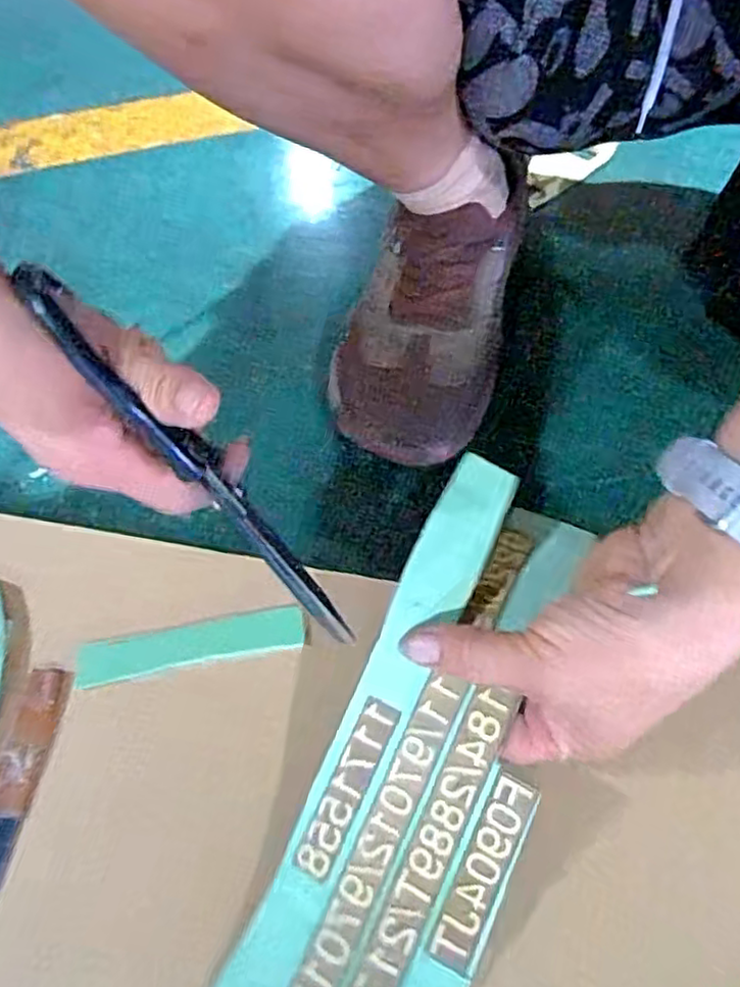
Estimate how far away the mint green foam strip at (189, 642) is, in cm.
33.0
